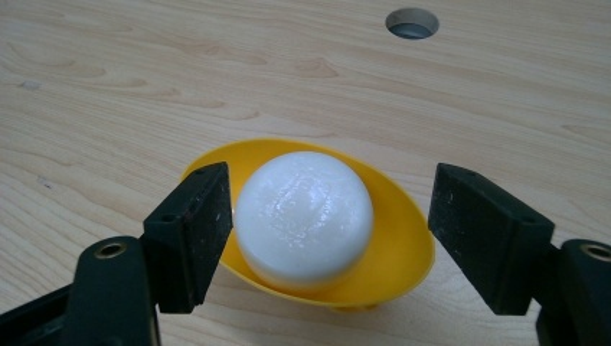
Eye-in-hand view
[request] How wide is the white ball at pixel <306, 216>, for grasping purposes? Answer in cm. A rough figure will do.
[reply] 6 centimeters
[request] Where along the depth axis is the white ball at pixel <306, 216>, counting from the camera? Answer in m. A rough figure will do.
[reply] 0.14 meters
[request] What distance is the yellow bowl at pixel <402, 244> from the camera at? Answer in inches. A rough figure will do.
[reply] 6 inches
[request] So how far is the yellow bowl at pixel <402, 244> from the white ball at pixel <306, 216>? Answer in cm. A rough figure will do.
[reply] 5 centimeters
